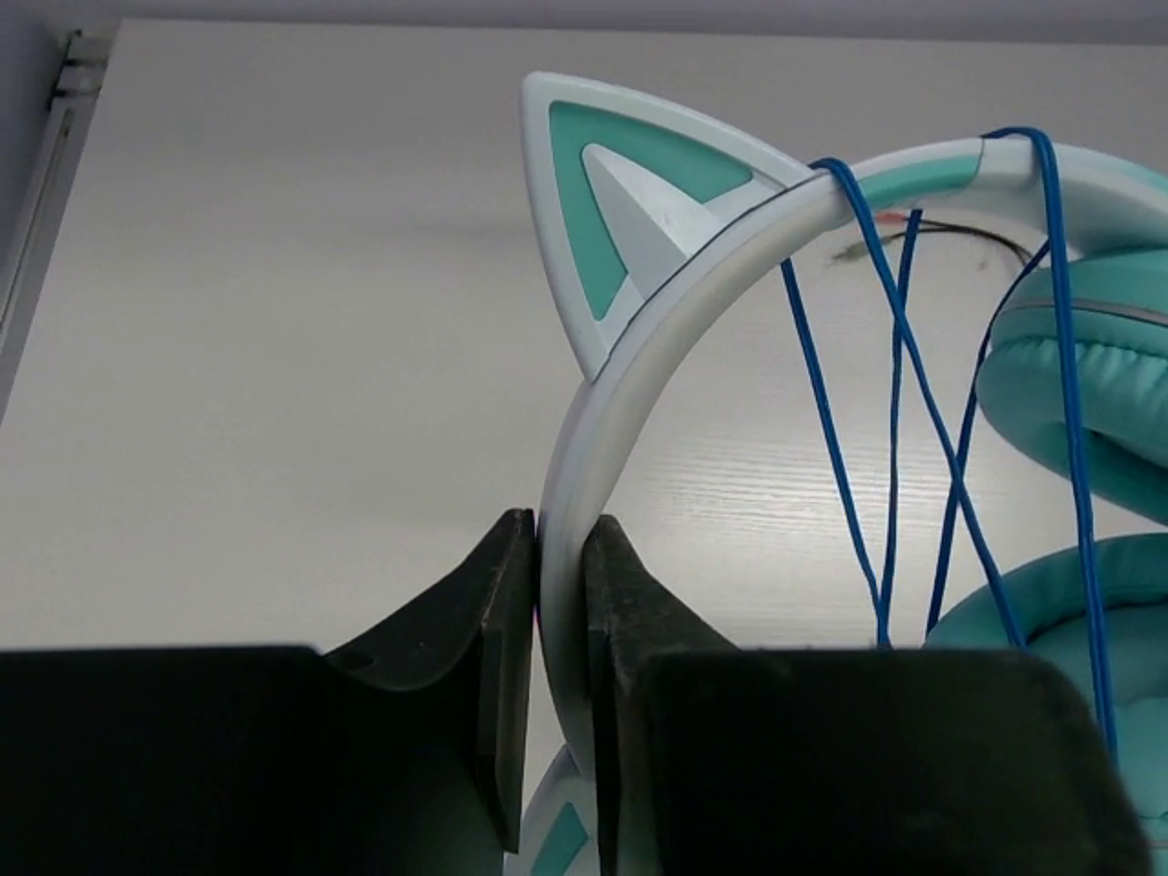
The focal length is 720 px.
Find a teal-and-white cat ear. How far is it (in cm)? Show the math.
Location: (639, 177)
Endpoints: (524, 86), (686, 259)
Span in pixels = sqrt((686 - 524)^2 + (259 - 86)^2) = 237 px
True span: about 3.9 cm
Depth = focal length * true span / span in pixels = 720 * 3.9 / 237 = 11.8 cm
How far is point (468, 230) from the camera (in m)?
0.493
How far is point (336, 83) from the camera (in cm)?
53.1
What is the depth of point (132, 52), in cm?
54.4
